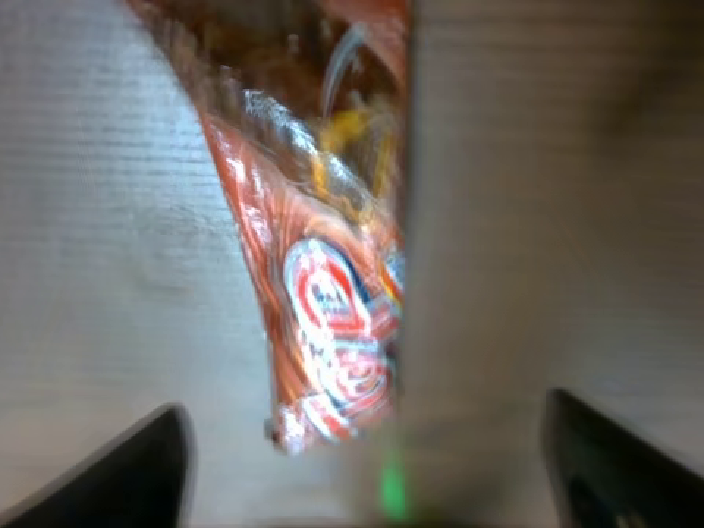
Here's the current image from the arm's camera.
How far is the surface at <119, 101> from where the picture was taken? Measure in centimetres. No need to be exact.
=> 11 cm.
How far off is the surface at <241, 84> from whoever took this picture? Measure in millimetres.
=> 98 mm.
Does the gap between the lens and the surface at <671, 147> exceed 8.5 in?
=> No.
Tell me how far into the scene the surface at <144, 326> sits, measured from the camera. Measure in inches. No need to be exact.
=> 7 in.
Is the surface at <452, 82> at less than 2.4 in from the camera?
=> No.
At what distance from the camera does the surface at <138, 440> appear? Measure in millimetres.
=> 77 mm.
